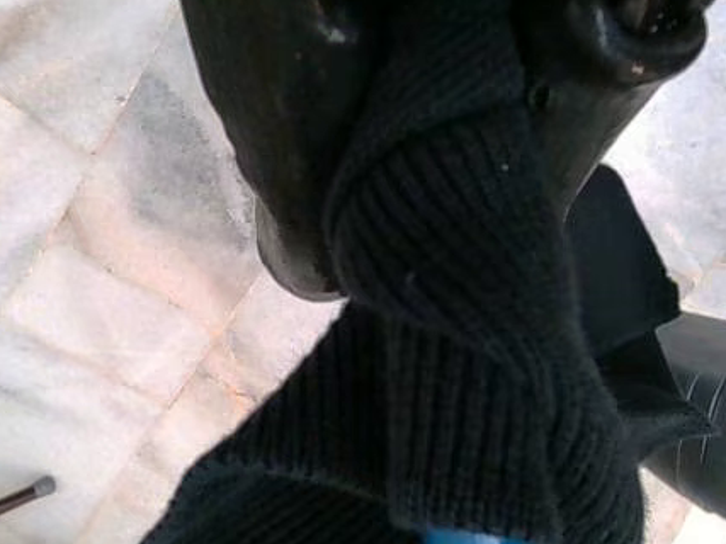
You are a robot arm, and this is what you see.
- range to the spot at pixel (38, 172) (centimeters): 84.5
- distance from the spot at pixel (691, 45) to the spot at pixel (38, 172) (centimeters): 88.9
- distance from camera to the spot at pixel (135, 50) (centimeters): 79.8
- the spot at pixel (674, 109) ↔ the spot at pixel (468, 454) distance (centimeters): 82.9
